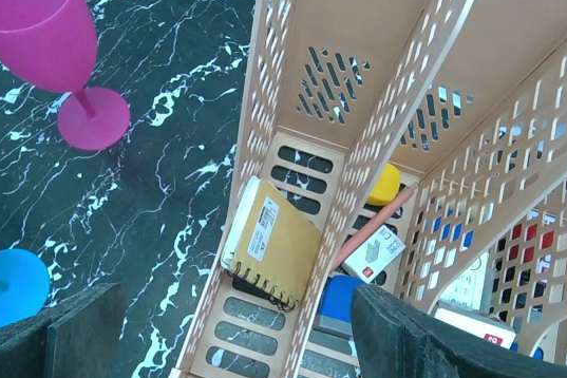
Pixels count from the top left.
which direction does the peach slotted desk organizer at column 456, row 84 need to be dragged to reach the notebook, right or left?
Left.
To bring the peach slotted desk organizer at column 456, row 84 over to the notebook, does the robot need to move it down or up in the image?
Down.
